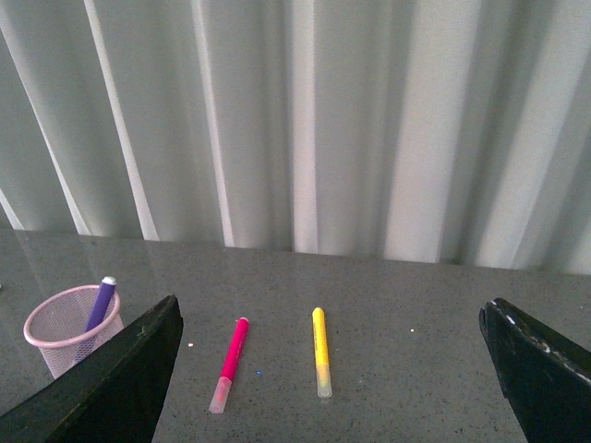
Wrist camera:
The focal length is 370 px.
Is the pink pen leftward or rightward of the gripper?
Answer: left
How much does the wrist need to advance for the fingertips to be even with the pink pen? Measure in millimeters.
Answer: 200
